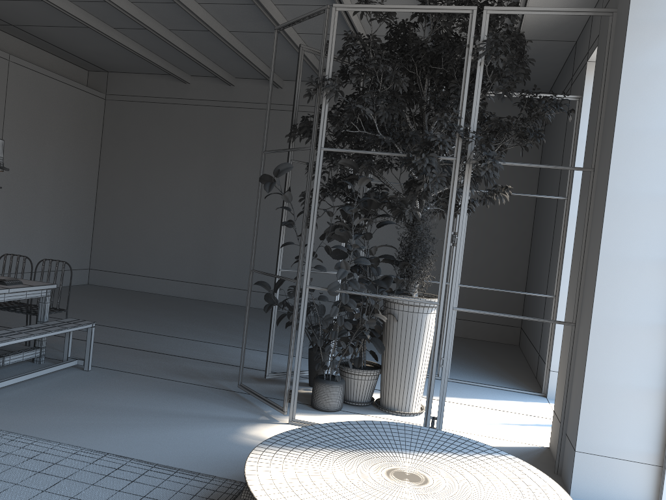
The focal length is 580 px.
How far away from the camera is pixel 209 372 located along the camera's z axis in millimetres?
6024

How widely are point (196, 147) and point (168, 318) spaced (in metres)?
3.86

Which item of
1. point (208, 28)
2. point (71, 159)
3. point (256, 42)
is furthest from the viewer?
point (71, 159)

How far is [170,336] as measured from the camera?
758cm

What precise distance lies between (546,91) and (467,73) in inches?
238

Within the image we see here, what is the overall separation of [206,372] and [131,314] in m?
3.41

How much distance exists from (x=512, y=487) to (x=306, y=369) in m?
3.81

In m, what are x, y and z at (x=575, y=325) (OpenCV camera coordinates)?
(1.77, 0.55, 4.21)

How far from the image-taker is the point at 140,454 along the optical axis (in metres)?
3.81

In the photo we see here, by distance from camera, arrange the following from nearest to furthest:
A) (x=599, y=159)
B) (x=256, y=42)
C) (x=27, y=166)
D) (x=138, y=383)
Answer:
(x=599, y=159), (x=138, y=383), (x=256, y=42), (x=27, y=166)

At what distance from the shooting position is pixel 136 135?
11.5 metres

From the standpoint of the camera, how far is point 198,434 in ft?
14.0

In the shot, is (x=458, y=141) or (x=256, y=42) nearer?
(x=458, y=141)

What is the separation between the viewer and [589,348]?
384 cm

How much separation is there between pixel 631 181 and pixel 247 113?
8.34 meters

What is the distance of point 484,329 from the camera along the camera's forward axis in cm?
1003

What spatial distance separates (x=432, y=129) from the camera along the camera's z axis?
544cm

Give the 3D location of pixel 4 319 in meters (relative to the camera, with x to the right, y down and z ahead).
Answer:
(-4.31, 0.91, 7.55)

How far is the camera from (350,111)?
4719 millimetres

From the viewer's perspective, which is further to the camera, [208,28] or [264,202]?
[264,202]

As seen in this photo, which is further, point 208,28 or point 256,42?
point 256,42

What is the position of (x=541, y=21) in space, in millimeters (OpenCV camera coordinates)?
(2455, -2692, 6792)

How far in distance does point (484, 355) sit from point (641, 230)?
5221 mm
